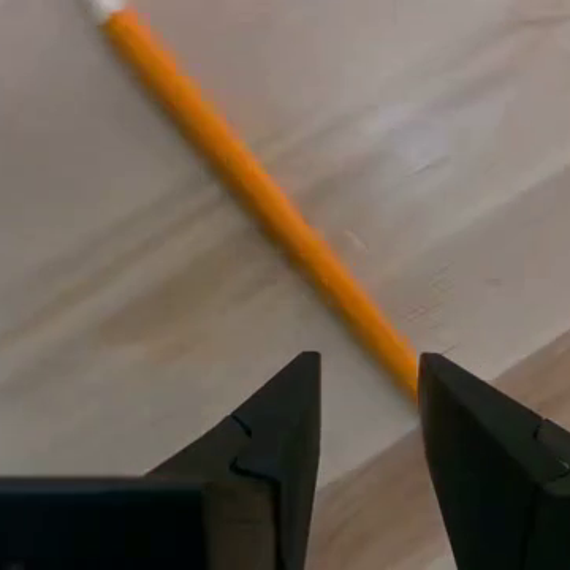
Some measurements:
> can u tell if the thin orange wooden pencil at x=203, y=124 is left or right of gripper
left
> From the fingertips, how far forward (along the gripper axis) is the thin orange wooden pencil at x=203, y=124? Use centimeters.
1.9cm
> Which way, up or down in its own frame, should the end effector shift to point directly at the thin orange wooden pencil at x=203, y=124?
up
